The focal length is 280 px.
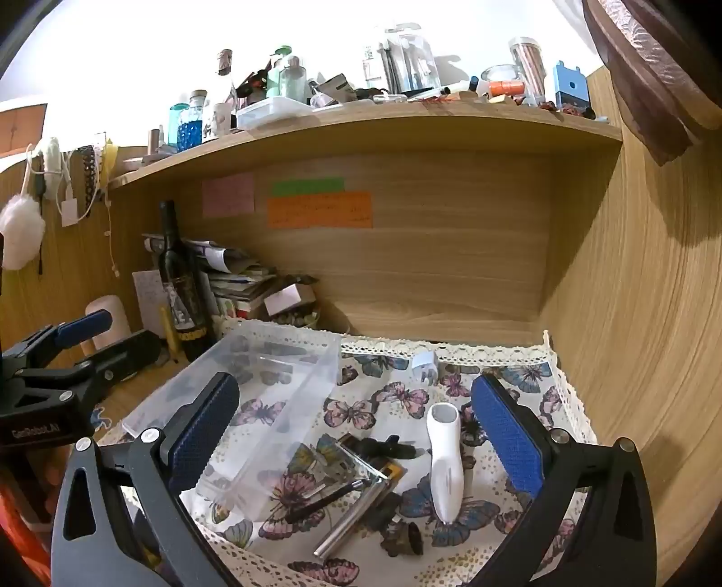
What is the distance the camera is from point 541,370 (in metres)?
0.350

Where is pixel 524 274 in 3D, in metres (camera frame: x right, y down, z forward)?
(0.299, -0.044, 0.422)

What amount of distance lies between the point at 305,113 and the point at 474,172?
292 millimetres

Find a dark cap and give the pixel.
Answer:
[413,538]

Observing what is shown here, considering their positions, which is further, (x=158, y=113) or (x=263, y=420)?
(x=158, y=113)

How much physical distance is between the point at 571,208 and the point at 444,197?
20.9 cm

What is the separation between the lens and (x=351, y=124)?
0.234 m

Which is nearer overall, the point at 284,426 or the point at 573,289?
the point at 284,426

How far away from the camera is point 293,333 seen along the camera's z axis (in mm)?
448

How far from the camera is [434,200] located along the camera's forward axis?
1.401 ft

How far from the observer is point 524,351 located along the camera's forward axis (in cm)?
38.6

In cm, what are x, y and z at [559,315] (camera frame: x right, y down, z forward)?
(31.6, 2.4, 34.4)

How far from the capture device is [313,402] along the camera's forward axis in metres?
0.318

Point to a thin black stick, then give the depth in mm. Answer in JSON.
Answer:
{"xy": [321, 503], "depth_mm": 211}

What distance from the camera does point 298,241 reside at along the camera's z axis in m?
0.521

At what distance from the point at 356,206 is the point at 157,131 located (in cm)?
39.7

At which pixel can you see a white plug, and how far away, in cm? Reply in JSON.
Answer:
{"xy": [426, 363], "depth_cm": 37.6}

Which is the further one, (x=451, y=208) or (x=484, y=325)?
(x=484, y=325)

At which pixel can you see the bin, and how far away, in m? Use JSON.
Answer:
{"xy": [316, 375], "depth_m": 0.318}

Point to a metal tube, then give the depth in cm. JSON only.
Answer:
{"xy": [347, 521], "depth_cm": 19.2}

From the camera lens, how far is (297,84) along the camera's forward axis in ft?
1.038

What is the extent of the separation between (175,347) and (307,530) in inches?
17.62

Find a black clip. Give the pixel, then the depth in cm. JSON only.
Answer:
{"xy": [388, 447], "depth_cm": 25.8}
